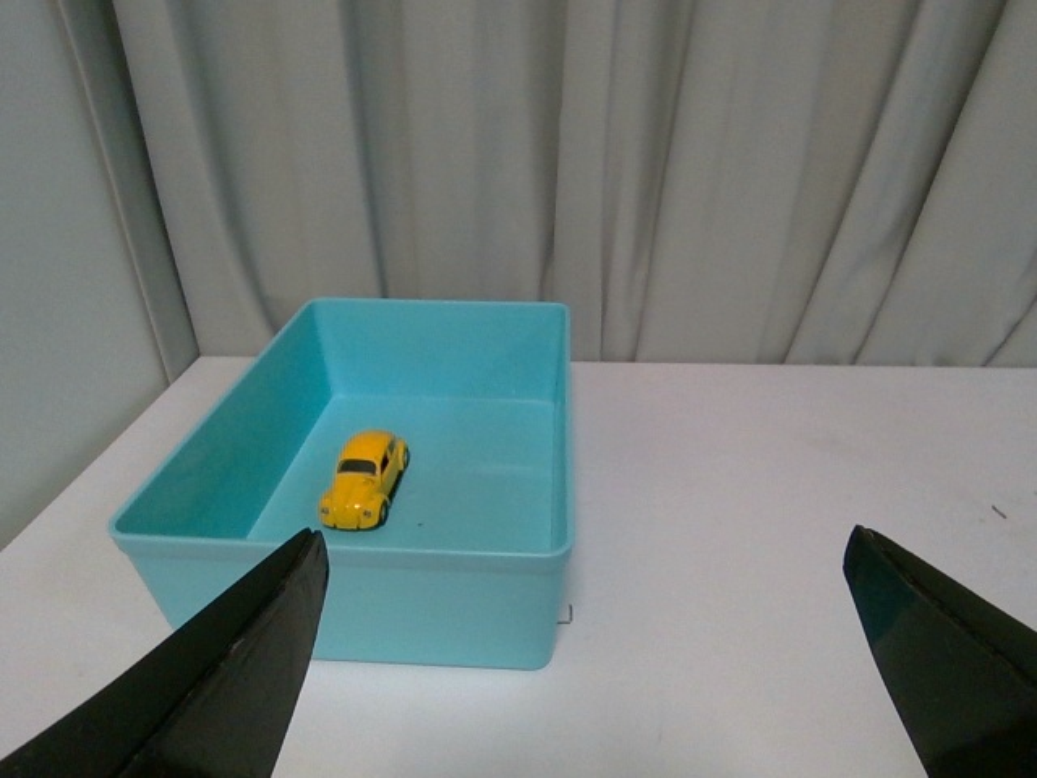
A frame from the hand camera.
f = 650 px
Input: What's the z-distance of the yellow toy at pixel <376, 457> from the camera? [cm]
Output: It's about 46.6 centimeters away.
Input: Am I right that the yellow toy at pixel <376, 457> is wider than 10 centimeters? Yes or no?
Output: No.
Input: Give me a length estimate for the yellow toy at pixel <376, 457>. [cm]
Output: 7.9 centimeters.
